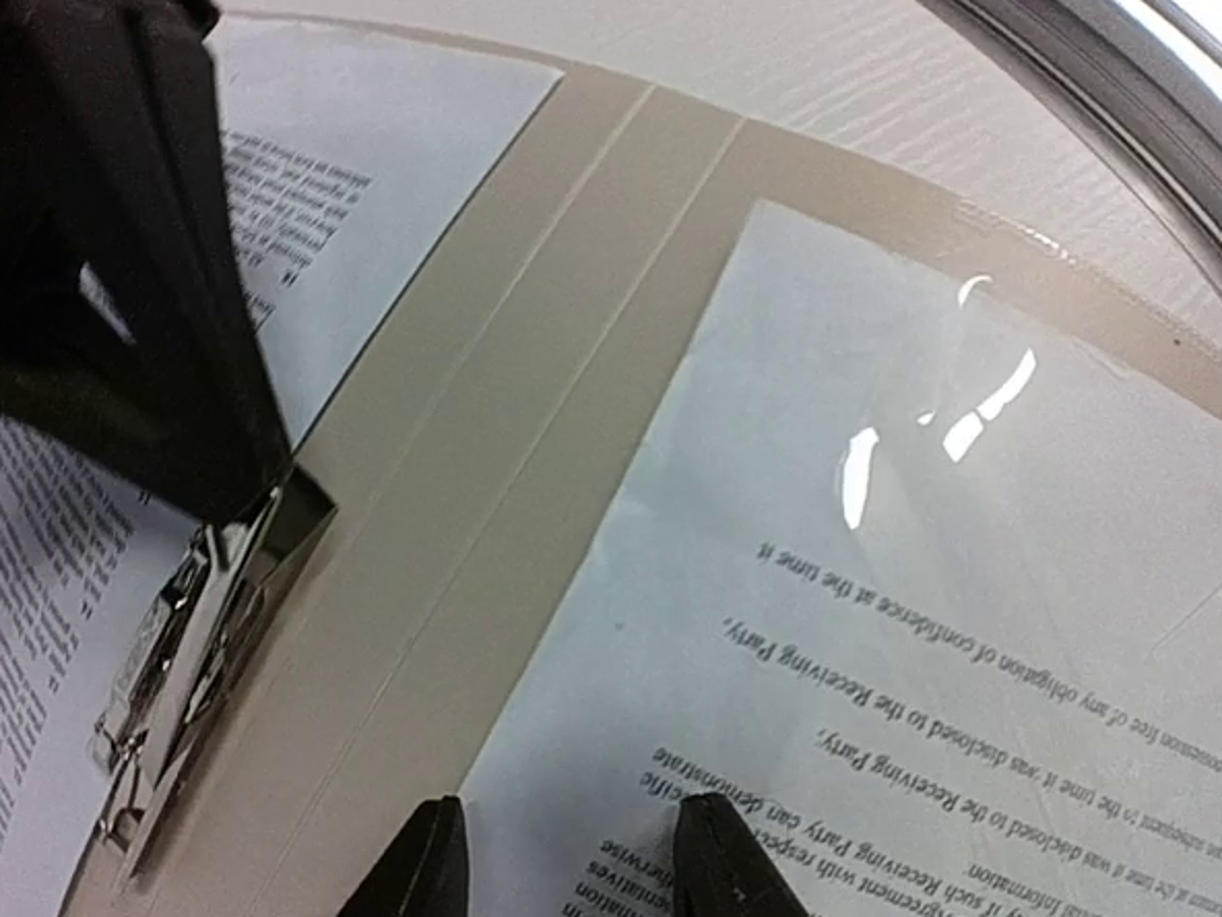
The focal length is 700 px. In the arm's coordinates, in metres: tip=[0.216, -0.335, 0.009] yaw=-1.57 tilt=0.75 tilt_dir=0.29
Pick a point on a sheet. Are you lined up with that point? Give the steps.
Sheet: at (909, 591)
Going straight down, the gripper lands at: (573, 829)
Offset right in the picture ≈ 0.050 m
Offset up in the picture ≈ 0.035 m
Picture right, in the arm's axes = (cos(yaw), sin(yaw)) = (cos(-1.57), sin(-1.57)) = (0.001, -1.000)
Picture up, in the arm's axes = (-sin(yaw), cos(yaw)) = (1.000, 0.001)
Move = offset right × picture right + offset up × picture up = 0.050 × (0.001, -1.000) + 0.035 × (1.000, 0.001) = (0.035, -0.050) m
Goal = tip + move = (0.216, -0.335) + (0.035, -0.050) = (0.251, -0.385) m
Length of the move = √(0.035² + (-0.050)²) = 0.061 m
Lined up (within 0.02 m)? 0.061 ≥ 0.02, so no
